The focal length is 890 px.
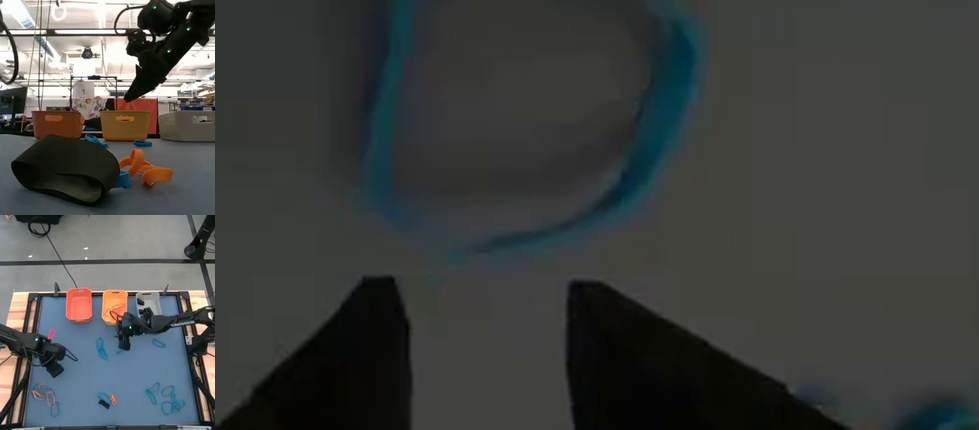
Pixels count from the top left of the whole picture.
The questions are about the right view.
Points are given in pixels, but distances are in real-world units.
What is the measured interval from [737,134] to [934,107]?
43mm

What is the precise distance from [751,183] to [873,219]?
0.035 metres

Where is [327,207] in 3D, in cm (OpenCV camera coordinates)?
(-4.3, -0.1, 13.6)

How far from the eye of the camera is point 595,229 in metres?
0.164

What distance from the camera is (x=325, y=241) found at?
139mm

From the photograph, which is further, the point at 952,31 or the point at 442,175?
the point at 952,31

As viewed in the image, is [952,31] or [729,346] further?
[729,346]

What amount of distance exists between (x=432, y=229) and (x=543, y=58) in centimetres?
3.4

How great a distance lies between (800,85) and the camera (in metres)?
0.165

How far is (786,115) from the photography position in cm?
16.8

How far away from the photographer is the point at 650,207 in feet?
0.547

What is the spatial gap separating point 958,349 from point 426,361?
5.45 inches

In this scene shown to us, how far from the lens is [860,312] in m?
0.212

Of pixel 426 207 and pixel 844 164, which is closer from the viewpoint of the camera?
pixel 426 207

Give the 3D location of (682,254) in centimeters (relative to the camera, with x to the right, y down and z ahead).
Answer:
(1.5, 0.7, 17.7)

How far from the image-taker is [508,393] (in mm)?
179

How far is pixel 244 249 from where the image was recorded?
0.133m
